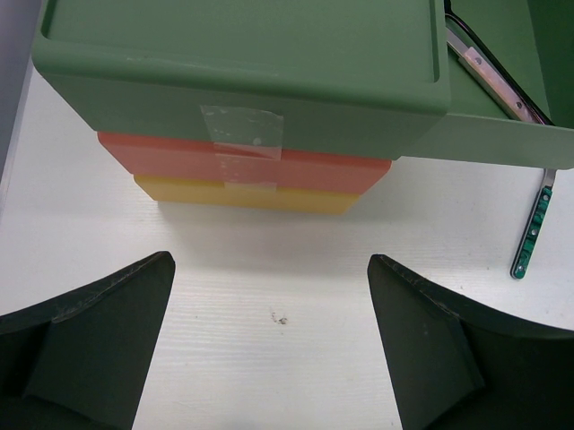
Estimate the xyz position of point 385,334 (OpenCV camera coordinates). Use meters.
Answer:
(0.038, 0.042, 0.128)

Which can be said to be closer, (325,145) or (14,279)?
(325,145)

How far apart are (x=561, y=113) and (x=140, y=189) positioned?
378 millimetres

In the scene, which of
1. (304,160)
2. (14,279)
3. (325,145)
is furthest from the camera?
(14,279)

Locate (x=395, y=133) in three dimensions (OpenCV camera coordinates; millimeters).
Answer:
(63, -48, 195)

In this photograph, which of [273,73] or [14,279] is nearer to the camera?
[273,73]

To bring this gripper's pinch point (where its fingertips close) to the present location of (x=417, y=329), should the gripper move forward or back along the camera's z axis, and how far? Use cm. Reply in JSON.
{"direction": "back", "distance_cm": 5.1}

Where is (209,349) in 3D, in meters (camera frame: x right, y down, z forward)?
(-0.070, 0.124, 0.334)

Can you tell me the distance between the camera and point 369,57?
171mm

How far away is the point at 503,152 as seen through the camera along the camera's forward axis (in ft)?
0.734

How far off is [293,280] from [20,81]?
1.241 ft

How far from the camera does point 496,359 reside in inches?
2.45

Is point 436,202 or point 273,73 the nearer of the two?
point 273,73

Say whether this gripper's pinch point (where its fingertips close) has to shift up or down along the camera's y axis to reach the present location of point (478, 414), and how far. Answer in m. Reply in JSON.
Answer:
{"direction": "down", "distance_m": 0.023}

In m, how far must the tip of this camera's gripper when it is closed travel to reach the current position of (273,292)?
0.210

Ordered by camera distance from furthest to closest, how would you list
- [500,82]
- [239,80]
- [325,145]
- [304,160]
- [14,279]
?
[14,279] > [500,82] > [304,160] > [325,145] > [239,80]

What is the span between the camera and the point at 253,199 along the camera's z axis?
328 mm

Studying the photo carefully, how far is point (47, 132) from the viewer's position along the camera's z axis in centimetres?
37.1

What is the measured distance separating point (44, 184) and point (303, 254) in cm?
27.8

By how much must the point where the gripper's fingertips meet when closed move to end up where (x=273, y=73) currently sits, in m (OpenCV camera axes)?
(0.001, -0.086, 0.013)

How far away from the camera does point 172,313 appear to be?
1.112 ft

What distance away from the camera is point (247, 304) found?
347mm

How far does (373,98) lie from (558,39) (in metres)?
0.218

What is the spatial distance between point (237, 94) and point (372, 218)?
250 millimetres

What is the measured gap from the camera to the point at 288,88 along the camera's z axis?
164 millimetres

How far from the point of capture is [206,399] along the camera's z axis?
324 mm

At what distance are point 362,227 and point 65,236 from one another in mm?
304
